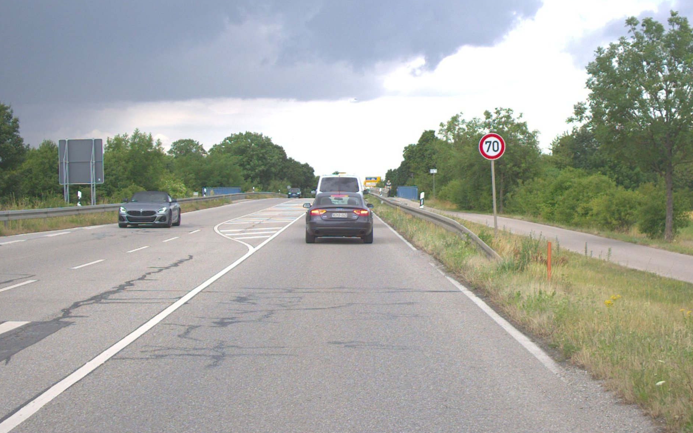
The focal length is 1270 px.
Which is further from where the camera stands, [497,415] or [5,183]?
[5,183]

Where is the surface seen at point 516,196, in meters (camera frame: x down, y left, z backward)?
(-1.12, -9.60, -71.48)

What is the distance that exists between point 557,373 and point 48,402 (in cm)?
413

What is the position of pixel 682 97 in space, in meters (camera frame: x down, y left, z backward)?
(-3.34, -9.48, -35.77)

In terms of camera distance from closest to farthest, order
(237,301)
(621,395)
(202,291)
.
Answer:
(621,395) < (237,301) < (202,291)

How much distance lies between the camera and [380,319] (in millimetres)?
14647

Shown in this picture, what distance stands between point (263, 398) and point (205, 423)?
905 mm

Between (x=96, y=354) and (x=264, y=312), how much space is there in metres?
4.00

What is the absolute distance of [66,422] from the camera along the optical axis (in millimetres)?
8134

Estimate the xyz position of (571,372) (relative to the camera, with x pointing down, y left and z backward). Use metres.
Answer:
(1.29, -1.87, -10.53)

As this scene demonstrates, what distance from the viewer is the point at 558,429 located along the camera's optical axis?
26.3ft

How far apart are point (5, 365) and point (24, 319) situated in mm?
3642

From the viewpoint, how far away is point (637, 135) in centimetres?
3597

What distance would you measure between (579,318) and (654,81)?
970 inches

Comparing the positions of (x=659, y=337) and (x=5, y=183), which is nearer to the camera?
(x=659, y=337)

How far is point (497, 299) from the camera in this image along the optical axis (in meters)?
16.8

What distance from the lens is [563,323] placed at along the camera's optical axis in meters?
12.9

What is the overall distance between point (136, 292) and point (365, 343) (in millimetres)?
6409

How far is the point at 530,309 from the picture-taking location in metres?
14.3

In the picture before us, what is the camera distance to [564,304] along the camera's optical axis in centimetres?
1387

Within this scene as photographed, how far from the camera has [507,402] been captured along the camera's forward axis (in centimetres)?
904

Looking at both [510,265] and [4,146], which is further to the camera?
[4,146]

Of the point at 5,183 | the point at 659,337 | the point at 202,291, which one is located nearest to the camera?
the point at 659,337
